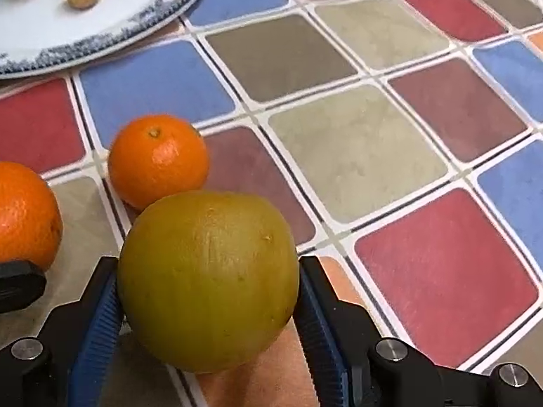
Question: Looking at the picture, what's the actual width of the yellow-green fruit at x=207, y=276? Use a full sentence.
Answer: The yellow-green fruit at x=207, y=276 has a width of 0.046 m.

Question: What's the range from the camera to the yellow-green fruit at x=207, y=276? Use a full sentence.
Answer: Looking through the camera, the yellow-green fruit at x=207, y=276 is about 0.095 m away.

